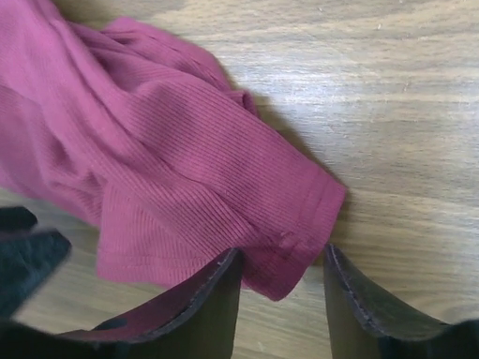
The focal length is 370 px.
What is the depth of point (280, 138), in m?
0.16
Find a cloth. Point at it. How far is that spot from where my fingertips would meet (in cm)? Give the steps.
Where the fingertips would meet: pixel (281, 255), depth ≈ 14.9 cm
Cloth: pixel (161, 159), depth ≈ 15.2 cm
Ahead = object depth - fingertip depth = 15.2 - 14.9 = 0.3 cm
Right of the fingertips ≈ -4.9 cm
Down from the fingertips ≈ -3.9 cm
Straight-line distance = √(ahead² + right² + down²) = √(0.3² + (-4.9)² + (-3.9)²) = 6.3 cm
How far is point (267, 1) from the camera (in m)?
0.16
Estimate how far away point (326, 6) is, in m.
0.16
